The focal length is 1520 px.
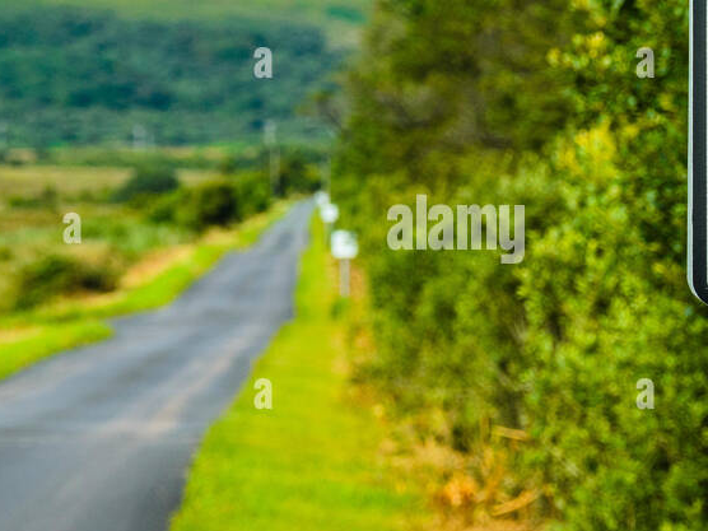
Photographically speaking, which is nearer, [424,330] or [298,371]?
[424,330]

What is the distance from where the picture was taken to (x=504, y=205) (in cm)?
1267

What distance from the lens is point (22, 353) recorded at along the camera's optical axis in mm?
30739

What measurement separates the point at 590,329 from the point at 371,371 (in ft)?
42.1

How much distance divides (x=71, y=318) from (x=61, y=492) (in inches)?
1196

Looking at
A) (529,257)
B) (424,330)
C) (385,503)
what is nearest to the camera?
(529,257)

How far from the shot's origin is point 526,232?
1259 cm

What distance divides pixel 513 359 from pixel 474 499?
1.34 m

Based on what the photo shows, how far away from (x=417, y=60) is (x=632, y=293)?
1670 centimetres

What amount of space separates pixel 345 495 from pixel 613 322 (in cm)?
747

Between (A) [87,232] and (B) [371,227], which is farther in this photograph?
(A) [87,232]

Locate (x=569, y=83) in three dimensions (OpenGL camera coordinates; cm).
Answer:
(99, 84, -695)

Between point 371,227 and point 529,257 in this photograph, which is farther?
point 371,227

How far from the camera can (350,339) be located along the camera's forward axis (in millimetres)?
23979

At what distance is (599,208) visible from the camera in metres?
6.80

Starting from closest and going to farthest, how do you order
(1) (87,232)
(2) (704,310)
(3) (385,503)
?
(2) (704,310) < (3) (385,503) < (1) (87,232)

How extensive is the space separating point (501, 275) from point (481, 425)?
81.4 inches

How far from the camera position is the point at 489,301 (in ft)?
43.4

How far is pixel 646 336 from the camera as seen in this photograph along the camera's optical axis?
6504mm

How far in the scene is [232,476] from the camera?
14.9 m

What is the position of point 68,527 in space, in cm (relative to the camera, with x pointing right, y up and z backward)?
(-239, -220, -1286)

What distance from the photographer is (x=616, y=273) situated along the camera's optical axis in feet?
22.4

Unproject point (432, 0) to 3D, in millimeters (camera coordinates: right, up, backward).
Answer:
(1243, 4183, -23994)
